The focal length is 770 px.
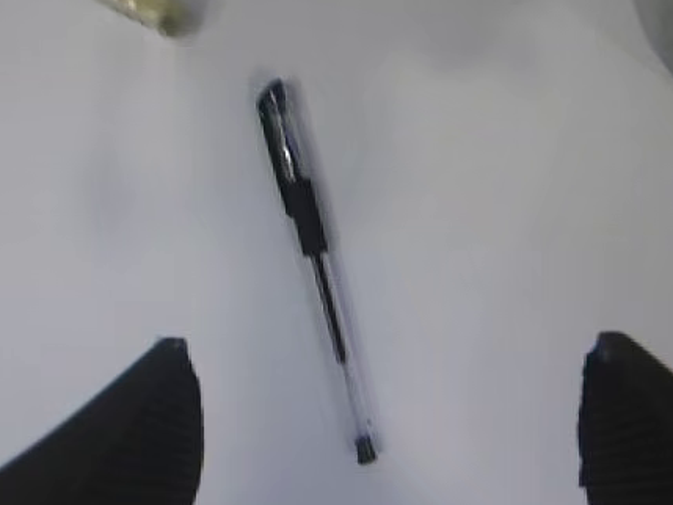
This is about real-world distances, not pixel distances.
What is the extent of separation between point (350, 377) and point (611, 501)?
0.709ft

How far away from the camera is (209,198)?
31.7 centimetres

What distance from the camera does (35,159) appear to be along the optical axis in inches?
12.56

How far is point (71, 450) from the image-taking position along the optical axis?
0.291 feet

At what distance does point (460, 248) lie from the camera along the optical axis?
0.313 m

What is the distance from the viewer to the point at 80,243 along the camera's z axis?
321 millimetres

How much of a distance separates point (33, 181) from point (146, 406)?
24.7 centimetres

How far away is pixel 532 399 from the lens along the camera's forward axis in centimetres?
31.7

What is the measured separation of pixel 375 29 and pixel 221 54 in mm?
63

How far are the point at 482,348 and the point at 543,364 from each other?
26 mm

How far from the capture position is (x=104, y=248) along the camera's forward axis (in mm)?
321

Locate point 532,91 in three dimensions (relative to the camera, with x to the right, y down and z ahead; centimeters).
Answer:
(8.0, -6.5, 30.5)

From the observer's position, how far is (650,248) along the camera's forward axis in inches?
12.12

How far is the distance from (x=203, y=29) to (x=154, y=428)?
0.787 ft

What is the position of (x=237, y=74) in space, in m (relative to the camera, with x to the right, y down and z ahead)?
(-0.040, -0.072, 0.311)

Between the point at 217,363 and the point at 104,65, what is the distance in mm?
129

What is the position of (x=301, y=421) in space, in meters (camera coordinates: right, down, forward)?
(-0.014, 0.069, 0.323)

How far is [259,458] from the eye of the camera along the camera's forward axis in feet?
1.068
